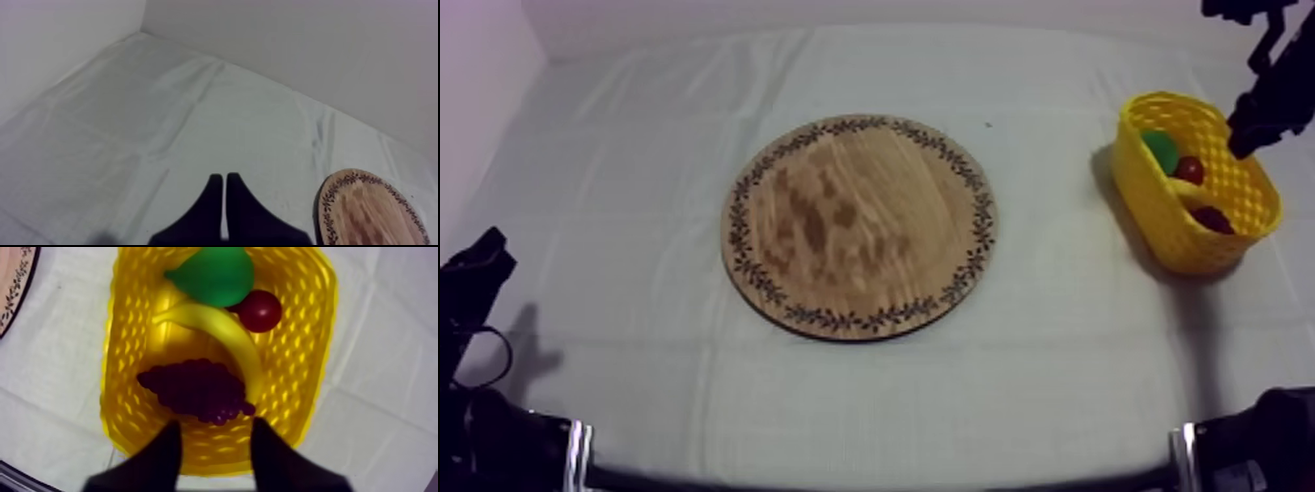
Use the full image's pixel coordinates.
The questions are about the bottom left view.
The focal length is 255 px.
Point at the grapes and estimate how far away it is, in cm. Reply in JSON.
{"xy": [195, 387], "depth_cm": 24.2}
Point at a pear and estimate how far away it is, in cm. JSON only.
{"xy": [215, 274], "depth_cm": 21.4}
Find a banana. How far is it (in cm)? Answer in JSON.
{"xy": [221, 328], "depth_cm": 24.7}
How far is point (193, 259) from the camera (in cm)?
22.1
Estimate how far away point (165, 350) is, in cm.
27.1
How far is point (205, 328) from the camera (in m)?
0.249
